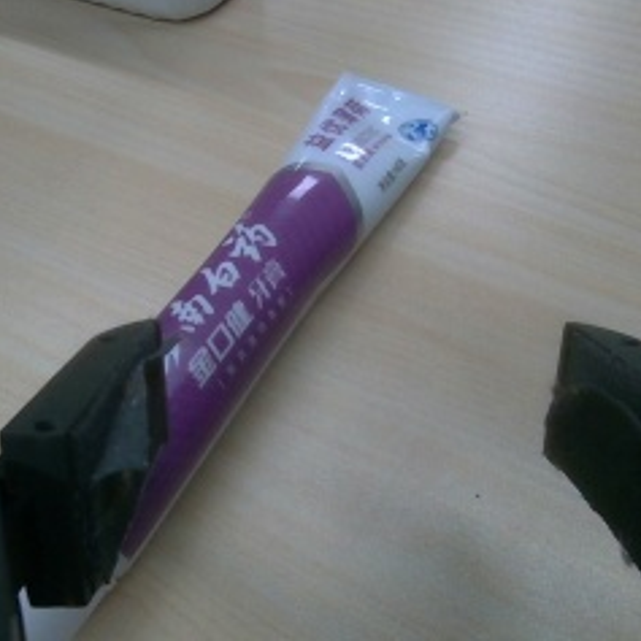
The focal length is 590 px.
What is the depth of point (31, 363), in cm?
16.3
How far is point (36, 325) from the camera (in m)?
0.171
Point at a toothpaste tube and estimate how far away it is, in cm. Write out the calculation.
Pixel: (231, 315)
Endpoints: (194, 276), (283, 342)
Apparent size = √((283 - 194)² + (342 - 276)²) = 111 px
Physical size ≈ 2.7 cm
Depth = focal length × physical size / apparent size = 590 × 2.7 / 111 = 14.4 cm
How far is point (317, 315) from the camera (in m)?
0.169
